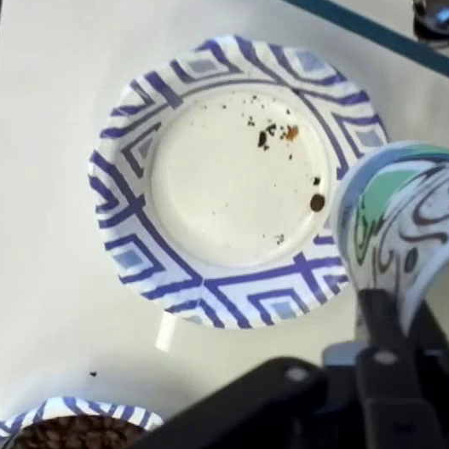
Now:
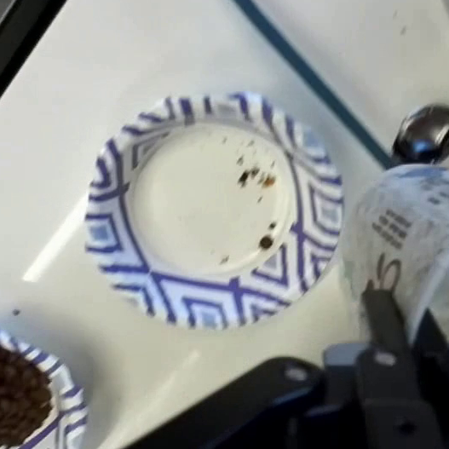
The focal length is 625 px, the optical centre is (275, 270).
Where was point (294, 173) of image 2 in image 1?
[312, 109]
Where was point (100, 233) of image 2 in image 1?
[130, 258]
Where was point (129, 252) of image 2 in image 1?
[172, 268]
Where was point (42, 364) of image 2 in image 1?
[132, 418]
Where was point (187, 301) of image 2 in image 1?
[253, 298]
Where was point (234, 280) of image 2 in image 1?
[298, 257]
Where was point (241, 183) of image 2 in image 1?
[263, 146]
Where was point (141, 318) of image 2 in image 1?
[217, 335]
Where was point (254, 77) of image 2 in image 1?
[222, 18]
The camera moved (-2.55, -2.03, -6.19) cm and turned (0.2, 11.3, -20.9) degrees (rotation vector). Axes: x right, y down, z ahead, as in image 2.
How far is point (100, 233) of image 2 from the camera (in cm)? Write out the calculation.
In image 1: (130, 258)
Lens distortion: small
With the camera's turn undone = (130, 258) rotated by (-0.2, -11.3, 20.9) degrees = (10, 182)
Shift in x = 10 - 100 = -90 px
Pixels from centre = 10 - 275 = -265 px
Depth = (focal length * move right - pixels from centre * move ahead) / shift = (625 * (-2.55) - (-265) * (-6.19)) / (-90) = (-1593.75 - 1640.35) / (-90) = -3234.1 / (-90) = 35.9 cm
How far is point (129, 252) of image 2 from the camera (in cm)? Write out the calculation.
In image 1: (172, 268)
Lens distortion: small
With the camera's turn undone = (172, 268) rotated by (-0.2, -11.3, 20.9) degrees = (50, 208)
Shift in x = 50 - 129 = -79 px
Pixels from centre = 50 - 275 = -225 px
Depth = (focal length * move right - pixels from centre * move ahead) / shift = (625 * (-2.55) - (-225) * (-6.19)) / (-79) = (-1593.75 - 1392.75) / (-79) = -2986.5 / (-79) = 37.8 cm
